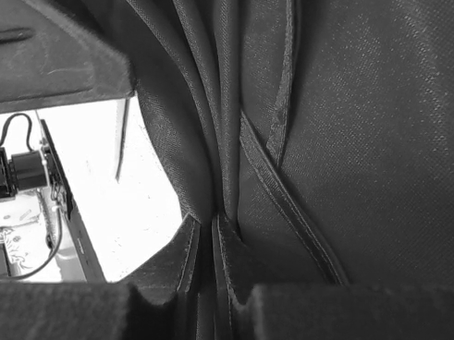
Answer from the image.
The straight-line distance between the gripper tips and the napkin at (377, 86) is 84 mm.
